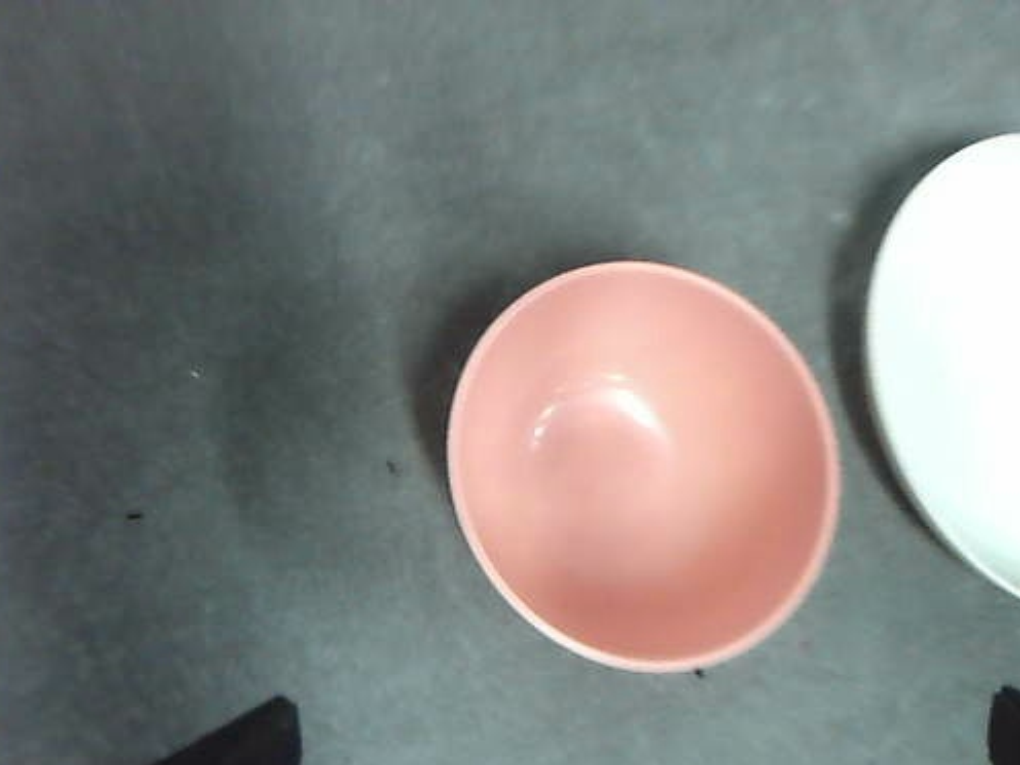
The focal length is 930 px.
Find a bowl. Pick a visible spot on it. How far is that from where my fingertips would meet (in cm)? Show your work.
Where the fingertips would meet: pixel (656, 719), depth ≈ 12.3 cm
Bowl: pixel (644, 461), depth ≈ 32.7 cm
Ahead = object depth - fingertip depth = 32.7 - 12.3 = 20.4 cm
Right of the fingertips ≈ -0.2 cm
Down from the fingertips ≈ -4.1 cm
Total distance = sqrt(ahead^2 + right^2 + down^2) = sqrt(20.4^2 + (-0.2)^2 + (-4.1)^2) = 20.8 cm
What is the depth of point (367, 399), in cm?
30.5
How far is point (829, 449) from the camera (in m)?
0.294
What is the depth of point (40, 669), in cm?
26.1
